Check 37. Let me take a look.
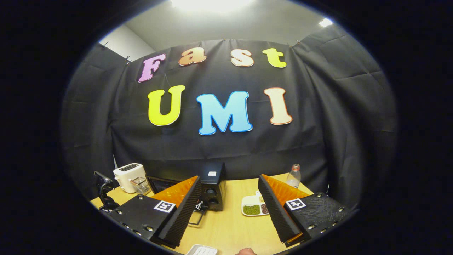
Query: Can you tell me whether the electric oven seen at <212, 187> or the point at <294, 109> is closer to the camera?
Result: The electric oven seen at <212, 187> is nearer.
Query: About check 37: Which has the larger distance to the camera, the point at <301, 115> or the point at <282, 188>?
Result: Farther: the point at <301, 115>
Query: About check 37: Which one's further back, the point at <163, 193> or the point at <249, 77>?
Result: The point at <249, 77>.
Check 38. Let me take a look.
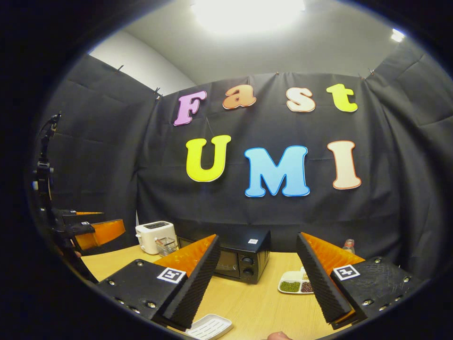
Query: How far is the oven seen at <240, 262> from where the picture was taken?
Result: Estimated at 39.4cm.
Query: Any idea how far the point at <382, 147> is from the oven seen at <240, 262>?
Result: About 97.2cm.
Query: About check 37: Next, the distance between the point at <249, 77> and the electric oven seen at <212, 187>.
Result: Just about 77.6cm.
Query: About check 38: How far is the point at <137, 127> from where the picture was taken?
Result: 114.6cm.
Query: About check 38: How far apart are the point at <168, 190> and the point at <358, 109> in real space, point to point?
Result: Straight line: 140.7cm.
